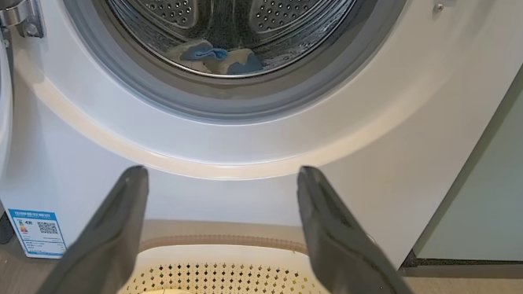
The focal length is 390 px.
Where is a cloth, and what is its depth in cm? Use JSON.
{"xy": [204, 58], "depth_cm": 46.3}
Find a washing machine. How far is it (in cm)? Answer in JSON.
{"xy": [235, 23], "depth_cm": 45.1}
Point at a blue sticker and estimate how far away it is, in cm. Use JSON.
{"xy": [35, 223], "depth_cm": 55.2}
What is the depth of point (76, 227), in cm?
55.2
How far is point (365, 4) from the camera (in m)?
0.39
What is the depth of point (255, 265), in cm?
52.9
